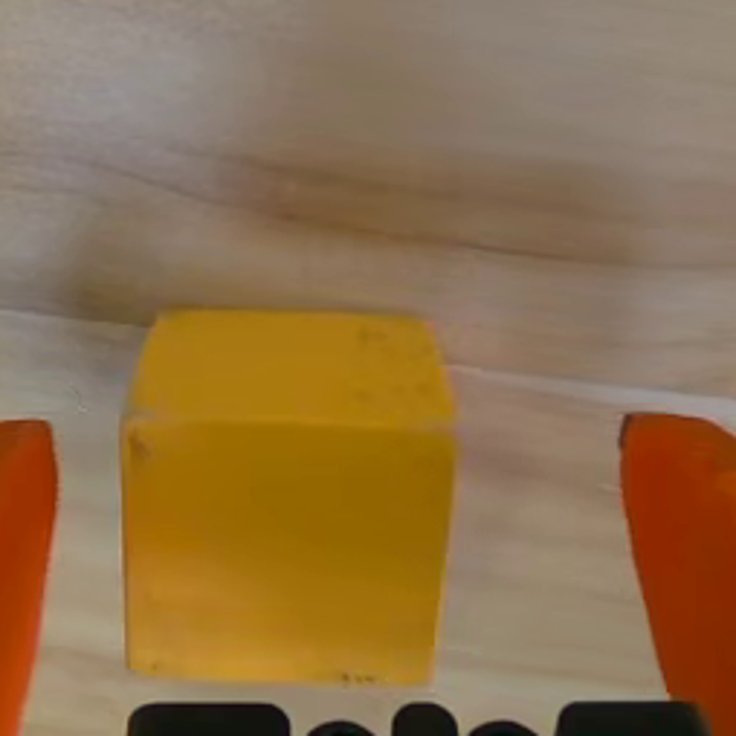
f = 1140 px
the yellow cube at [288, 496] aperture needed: 1.5 inches.
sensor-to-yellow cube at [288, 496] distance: 5.2 inches.
